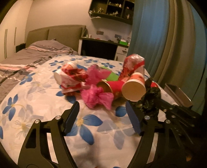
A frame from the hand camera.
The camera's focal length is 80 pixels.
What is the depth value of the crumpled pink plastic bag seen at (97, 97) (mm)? 198 mm
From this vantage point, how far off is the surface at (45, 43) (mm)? 1172 mm
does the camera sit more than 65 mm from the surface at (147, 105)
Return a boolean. true
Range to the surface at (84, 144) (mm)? 116 mm
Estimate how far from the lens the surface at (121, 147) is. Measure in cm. 12.0 cm
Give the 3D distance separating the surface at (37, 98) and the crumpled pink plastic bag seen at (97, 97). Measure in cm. 19.0 cm
